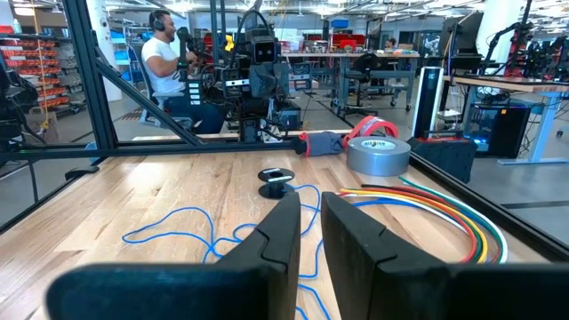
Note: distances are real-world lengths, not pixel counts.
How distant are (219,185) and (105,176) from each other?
242 mm

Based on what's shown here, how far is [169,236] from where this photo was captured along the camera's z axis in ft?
1.284

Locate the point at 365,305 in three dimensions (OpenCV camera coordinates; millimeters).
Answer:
(19, 33, 64)

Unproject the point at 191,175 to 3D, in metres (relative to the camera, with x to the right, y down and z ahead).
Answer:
(-0.184, 0.035, 0.574)

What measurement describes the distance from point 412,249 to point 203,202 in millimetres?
445

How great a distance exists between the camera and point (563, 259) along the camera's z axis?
13.33 inches

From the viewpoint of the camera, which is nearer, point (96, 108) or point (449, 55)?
point (96, 108)

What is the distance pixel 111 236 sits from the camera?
0.391 meters

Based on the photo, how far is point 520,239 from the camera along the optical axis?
376 mm

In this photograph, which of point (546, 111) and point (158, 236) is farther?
point (546, 111)

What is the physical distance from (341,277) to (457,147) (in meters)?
2.633

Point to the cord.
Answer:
(204, 236)

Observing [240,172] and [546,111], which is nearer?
[240,172]

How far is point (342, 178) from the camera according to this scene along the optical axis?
22.33 inches

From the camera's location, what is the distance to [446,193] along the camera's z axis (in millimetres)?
515

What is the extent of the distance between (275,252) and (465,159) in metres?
2.753

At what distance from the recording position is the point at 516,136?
2958 millimetres

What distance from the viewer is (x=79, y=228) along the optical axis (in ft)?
1.343
